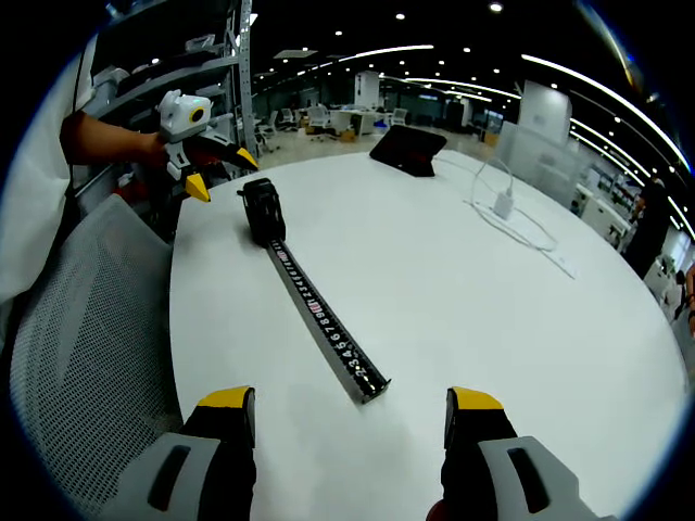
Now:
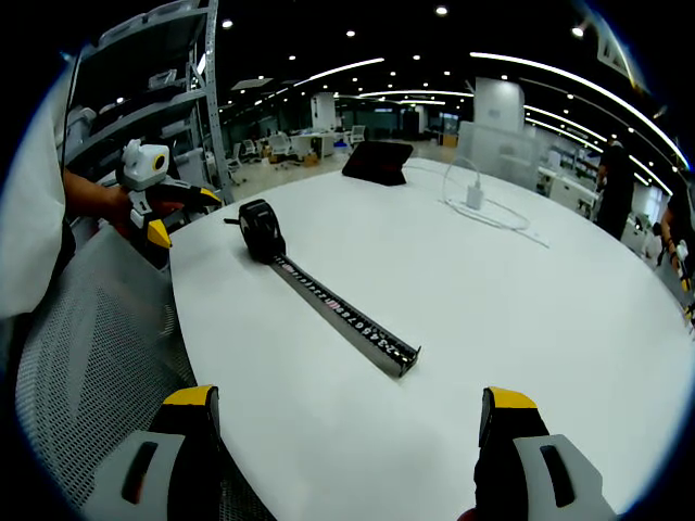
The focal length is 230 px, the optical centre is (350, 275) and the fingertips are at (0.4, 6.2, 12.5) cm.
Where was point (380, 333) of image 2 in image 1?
[354, 351]
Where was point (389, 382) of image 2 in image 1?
[351, 406]
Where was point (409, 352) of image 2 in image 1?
[379, 380]
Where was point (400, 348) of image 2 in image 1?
[370, 374]
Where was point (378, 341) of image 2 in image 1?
[350, 360]
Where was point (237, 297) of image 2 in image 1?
[227, 281]
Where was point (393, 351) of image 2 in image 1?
[363, 374]
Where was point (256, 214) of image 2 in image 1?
[258, 194]
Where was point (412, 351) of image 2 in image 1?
[382, 380]
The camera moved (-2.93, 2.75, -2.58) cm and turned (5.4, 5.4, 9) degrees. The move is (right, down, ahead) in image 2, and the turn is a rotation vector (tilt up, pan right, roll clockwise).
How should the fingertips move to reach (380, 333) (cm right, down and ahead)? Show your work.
Match in image 1: (354, 351)
Lens distortion: small
With the camera's turn undone = (354, 351) rotated by (-5.4, -5.4, -9) degrees = (346, 376)
Parallax in y = 376 - 333 = 43 px
Pixels from centre = 376 - 275 = 101 px
Depth = (focal length · move down - pixels from centre · move ahead) / parallax = (230 · 2.75 - 101 · (-2.58)) / 43 = (632.5 - (-260.58)) / 43 = 893.08 / 43 = 20.8 cm
Right of the camera ≈ 2.8 cm
Down from the camera ≈ 5.4 cm
From the fingertips = (right, down, depth) - fingertips = (2.8, 5.4, 20.8) - (0.4, 6.2, 12.5) = (2.4, -0.8, 8.3) cm
Between the fingers? no
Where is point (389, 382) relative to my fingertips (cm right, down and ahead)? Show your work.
Match in image 1: (351, 406)
Lens distortion: too large to triangulate
Depth ≈ 17.6 cm
Right of the camera ≈ 3.3 cm
Down from the camera ≈ 9.0 cm
From the fingertips = (right, down, depth) - fingertips = (3.3, 9.0, 17.6) - (0.4, 6.2, 12.5) = (2.9, 2.8, 5.1) cm
Between the fingers? no
